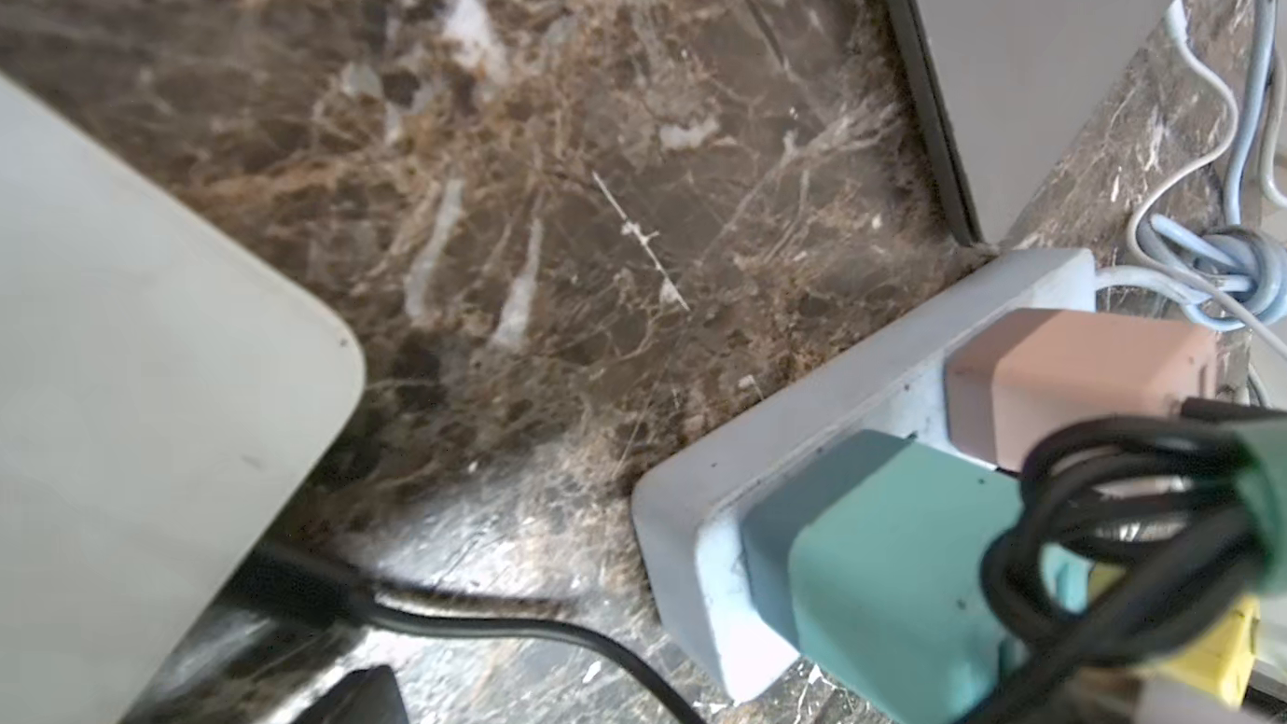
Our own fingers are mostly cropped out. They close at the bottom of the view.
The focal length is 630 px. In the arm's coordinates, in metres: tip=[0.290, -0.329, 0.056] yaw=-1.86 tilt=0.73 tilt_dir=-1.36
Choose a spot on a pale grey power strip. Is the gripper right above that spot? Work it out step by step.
Pale grey power strip: at (685, 504)
Going straight down, the gripper lands at: (567, 581)
Gap right in the image ≈ 0.016 m
Gap up in the image ≈ 0.017 m
Image right, in the arm's axes = (cos(yaw), sin(yaw)) = (cos(-1.86), sin(-1.86)) = (-0.285, -0.958)
Image up, in the arm's axes = (-sin(yaw), cos(yaw)) = (0.958, -0.285)
Move = gap right × image right + gap up × image up = 0.016 × (-0.285, -0.958) + 0.017 × (0.958, -0.285) = (0.012, -0.020) m
Target = tip + move = (0.290, -0.329) + (0.012, -0.020) = (0.302, -0.349) m
Length of the move = √(0.012² + (-0.020)²) = 0.023 m
Lined up (within 0.02 m)? 0.023 ≥ 0.02, so no
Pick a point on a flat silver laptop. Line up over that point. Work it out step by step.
Flat silver laptop: at (5, 369)
Going straight down, the gripper lands at: (567, 581)
Gap right in the image ≈ -0.072 m
Gap up in the image ≈ 0.052 m
Image right, in the arm's axes = (cos(yaw), sin(yaw)) = (cos(-1.86), sin(-1.86)) = (-0.285, -0.958)
Image up, in the arm's axes = (-sin(yaw), cos(yaw)) = (0.958, -0.285)
Move = gap right × image right + gap up × image up = -0.072 × (-0.285, -0.958) + 0.052 × (0.958, -0.285) = (0.070, 0.054) m
Target = tip + move = (0.290, -0.329) + (0.070, 0.054) = (0.360, -0.275) m
Length of the move = √(0.070² + 0.054²) = 0.088 m
Lined up before moving (within 0.02 m)? 0.088 ≥ 0.02, so no
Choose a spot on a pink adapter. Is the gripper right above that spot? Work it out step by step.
Pink adapter: at (1070, 379)
Going straight down, the gripper lands at: (567, 581)
Gap right in the image ≈ 0.095 m
Gap up in the image ≈ 0.036 m
Image right, in the arm's axes = (cos(yaw), sin(yaw)) = (cos(-1.86), sin(-1.86)) = (-0.285, -0.958)
Image up, in the arm's axes = (-sin(yaw), cos(yaw)) = (0.958, -0.285)
Move = gap right × image right + gap up × image up = 0.095 × (-0.285, -0.958) + 0.036 × (0.958, -0.285) = (0.007, -0.101) m
Target = tip + move = (0.290, -0.329) + (0.007, -0.101) = (0.297, -0.430) m
Length of the move = √(0.007² + (-0.101)²) = 0.101 m
Lined up (within 0.02 m)? 0.101 ≥ 0.02, so no
